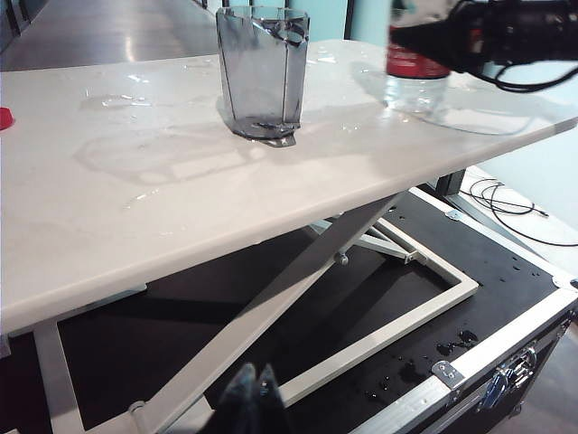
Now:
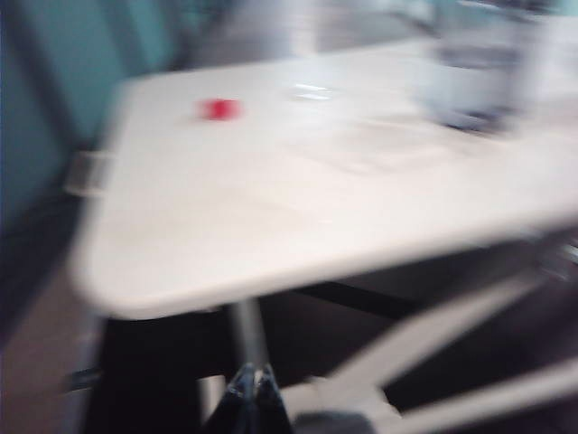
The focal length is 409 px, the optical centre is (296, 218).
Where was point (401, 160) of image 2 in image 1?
[192, 168]
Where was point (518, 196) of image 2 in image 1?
[292, 196]
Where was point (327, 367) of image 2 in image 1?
[154, 388]
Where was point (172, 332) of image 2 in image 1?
out of view
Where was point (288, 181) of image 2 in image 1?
[66, 197]
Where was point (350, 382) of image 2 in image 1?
[175, 397]
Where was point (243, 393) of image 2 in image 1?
on the gripper
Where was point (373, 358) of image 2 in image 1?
[198, 368]
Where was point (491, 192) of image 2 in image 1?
[270, 193]
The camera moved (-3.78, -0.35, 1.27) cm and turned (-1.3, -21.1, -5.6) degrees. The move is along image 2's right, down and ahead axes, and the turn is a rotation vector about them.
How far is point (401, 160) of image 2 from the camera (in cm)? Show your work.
Same point in image 1: (192, 168)
Lens distortion: small
Without the rotation = (192, 168) rotated by (1.3, 21.1, 5.6) degrees = (350, 157)
Shift in x = 350 − 401 = -51 px
Pixels from centre = 350 − 296 = 54 px
Depth = (focal length × move right − pixels from centre × move ahead) ÷ shift = (409 × (-3.78) − 54 × 1.27) ÷ (-51) = (-1546.02 − 68.58) ÷ (-51) = -1614.6 ÷ (-51) = 31.7 cm
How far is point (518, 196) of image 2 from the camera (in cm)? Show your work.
Same point in image 1: (292, 196)
Lens distortion: small
Without the rotation = (292, 196) rotated by (1.3, 21.1, 5.6) degrees = (452, 192)
Shift in x = 452 − 518 = -66 px
Pixels from centre = 452 − 296 = 156 px
Depth = (focal length × move right − pixels from centre × move ahead) ÷ shift = (409 × (-3.78) − 156 × 1.27) ÷ (-66) = (-1546.02 − 198.12) ÷ (-66) = -1744.14 ÷ (-66) = 26.4 cm
